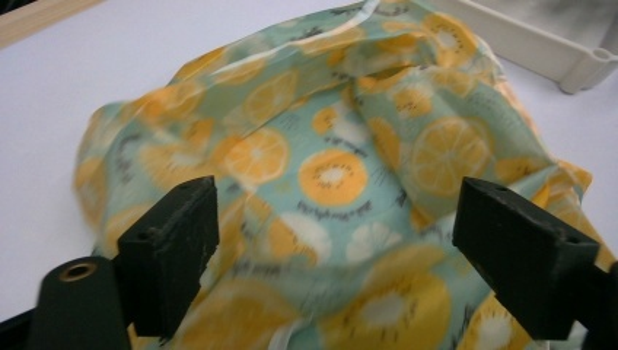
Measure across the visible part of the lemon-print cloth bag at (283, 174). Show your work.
Real span ≈ 31.4 cm
Opposite edges: (76, 174), (588, 174)
Span in pixels = 588 − 76 = 512 px
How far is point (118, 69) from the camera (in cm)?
27.7
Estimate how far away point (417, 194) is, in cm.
20.0
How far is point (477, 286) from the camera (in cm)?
11.6
